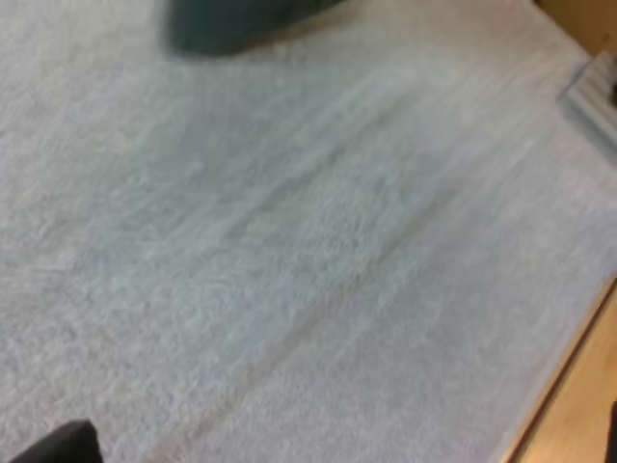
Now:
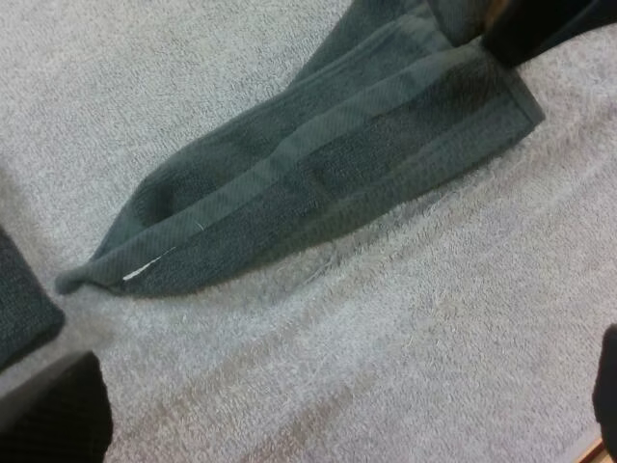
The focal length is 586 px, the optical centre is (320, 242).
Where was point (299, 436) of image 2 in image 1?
out of view
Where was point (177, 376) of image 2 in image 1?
out of view
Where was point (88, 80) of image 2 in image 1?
out of view
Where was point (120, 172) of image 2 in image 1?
out of view
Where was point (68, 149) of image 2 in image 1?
out of view
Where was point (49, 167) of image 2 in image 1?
out of view
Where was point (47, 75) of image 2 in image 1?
out of view
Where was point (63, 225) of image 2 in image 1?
out of view
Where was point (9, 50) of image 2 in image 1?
out of view
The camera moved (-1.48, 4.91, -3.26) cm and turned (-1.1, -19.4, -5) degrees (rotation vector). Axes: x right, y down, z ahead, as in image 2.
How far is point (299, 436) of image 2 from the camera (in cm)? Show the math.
Same point in image 1: out of view, so can't triangulate
Estimated depth ≈ 28.1 cm
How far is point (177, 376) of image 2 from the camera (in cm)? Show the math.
Same point in image 1: out of view, so can't triangulate
Estimated depth ≈ 28.3 cm
